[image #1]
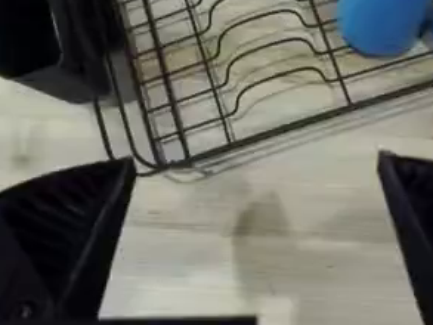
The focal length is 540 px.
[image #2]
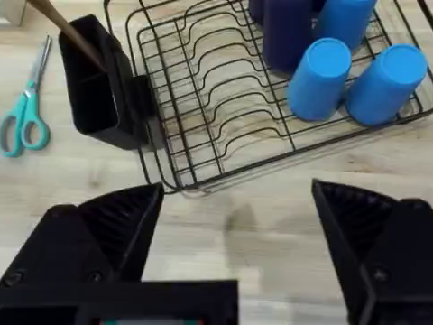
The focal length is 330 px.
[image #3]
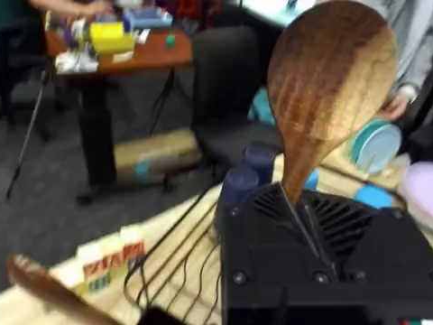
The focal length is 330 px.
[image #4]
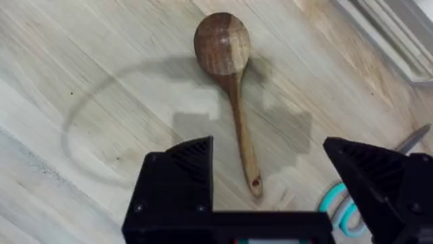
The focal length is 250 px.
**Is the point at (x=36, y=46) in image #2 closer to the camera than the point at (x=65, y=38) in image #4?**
No.

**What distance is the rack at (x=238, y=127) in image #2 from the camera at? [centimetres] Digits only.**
49.3

